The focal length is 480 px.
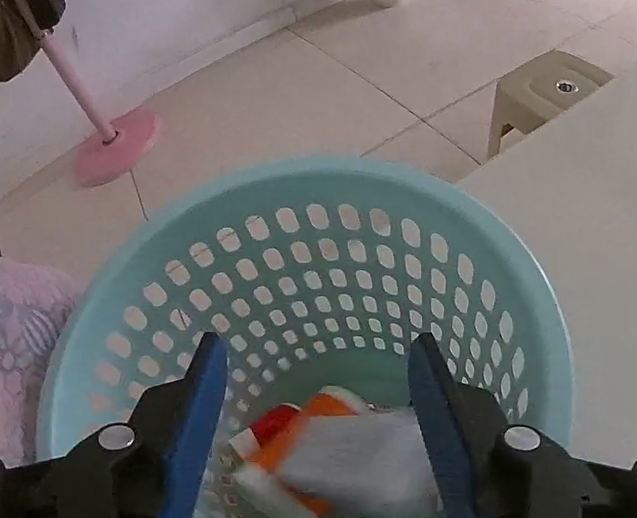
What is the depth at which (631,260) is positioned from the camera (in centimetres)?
41.6

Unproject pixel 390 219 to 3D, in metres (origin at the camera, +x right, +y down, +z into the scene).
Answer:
(0.041, -0.022, 0.268)

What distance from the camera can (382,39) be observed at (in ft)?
4.93

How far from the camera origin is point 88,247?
1283 millimetres

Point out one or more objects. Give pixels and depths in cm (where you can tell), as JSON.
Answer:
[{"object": "white carton", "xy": [362, 461]}, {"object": "light blue perforated basket", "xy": [291, 187], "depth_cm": 27.7}, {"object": "orange-and-white bottle", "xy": [284, 444]}]

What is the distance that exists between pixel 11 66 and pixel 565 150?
141.3 centimetres

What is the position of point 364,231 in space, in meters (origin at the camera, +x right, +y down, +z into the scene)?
(0.028, -0.017, 0.287)

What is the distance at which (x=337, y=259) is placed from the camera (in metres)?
0.32

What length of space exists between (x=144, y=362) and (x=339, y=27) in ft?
5.38

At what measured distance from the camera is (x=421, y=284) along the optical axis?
292mm

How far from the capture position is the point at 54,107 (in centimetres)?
151.0

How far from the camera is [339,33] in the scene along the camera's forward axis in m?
1.60

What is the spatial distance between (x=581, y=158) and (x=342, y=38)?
126.9 centimetres

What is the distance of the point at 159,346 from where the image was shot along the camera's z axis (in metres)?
0.30

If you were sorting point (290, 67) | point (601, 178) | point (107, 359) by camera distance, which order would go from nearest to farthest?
point (107, 359) < point (601, 178) < point (290, 67)

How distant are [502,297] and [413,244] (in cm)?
7.1

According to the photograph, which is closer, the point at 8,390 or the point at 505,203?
the point at 8,390

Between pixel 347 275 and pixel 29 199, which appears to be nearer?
pixel 347 275
